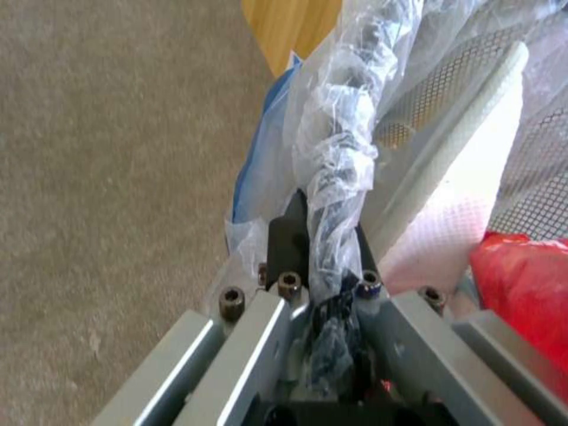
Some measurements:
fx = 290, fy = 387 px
<question>In terms of distance from the camera, by what margin does the surface at (84, 402) exceed the surface at (541, 380)?</question>
<answer>The gap is 26.5 centimetres.</answer>
<question>Is the gap between the camera and the surface at (362, 349) smaller than 20 centimetres? Reply YES or NO.</question>
<answer>YES</answer>
<question>Can you tell if the surface at (553, 88) is closer to the camera than the surface at (503, 400)? Reply YES or NO.</question>
<answer>NO</answer>
<question>How much is the distance from the surface at (503, 400) to the surface at (553, 88)?</question>
<answer>Around 19.8 centimetres.</answer>
<question>the depth at the surface at (504, 55)?</question>
<answer>Roughly 15.6 centimetres.</answer>
<question>Find the depth of the surface at (103, 99).</question>
<answer>Roughly 46.6 centimetres.</answer>
<question>Straight-line distance, the surface at (84, 402) to the surface at (362, 349)?</question>
<answer>I get 36.9 centimetres.</answer>
<question>Estimate the real-world distance between the surface at (541, 380) and the surface at (504, 55).</question>
<answer>Approximately 14.5 centimetres.</answer>
